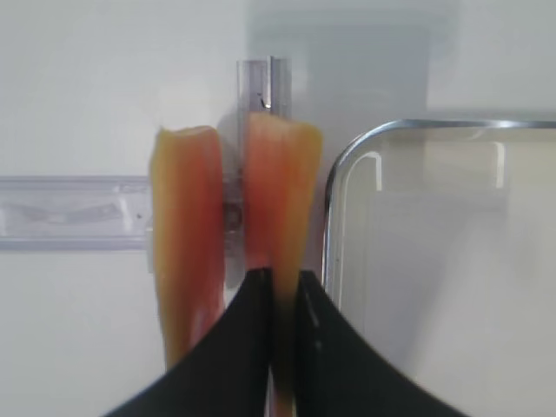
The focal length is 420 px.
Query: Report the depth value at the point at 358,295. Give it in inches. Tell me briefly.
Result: The camera is separated from the point at 358,295 by 8.2 in.
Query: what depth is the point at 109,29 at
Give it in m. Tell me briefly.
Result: The point at 109,29 sits 0.176 m from the camera.
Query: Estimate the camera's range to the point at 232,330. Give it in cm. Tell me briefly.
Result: The point at 232,330 lies at roughly 8.5 cm from the camera.
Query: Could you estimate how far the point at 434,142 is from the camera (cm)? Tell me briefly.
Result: The estimated depth of the point at 434,142 from the camera is 19.1 cm.
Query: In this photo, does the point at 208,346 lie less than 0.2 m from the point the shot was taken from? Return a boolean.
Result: true
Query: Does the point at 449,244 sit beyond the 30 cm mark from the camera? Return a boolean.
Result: false
